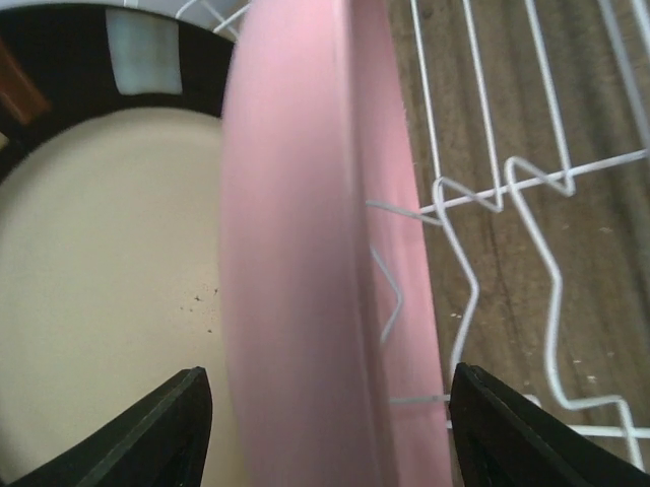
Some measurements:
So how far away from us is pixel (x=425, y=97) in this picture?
Approximately 263 mm.
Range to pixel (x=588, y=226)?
Approximately 193 mm.
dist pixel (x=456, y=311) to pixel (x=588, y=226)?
Approximately 78 mm.
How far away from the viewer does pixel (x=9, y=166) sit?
Approximately 127 mm.
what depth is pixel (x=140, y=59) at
Approximately 155 mm.
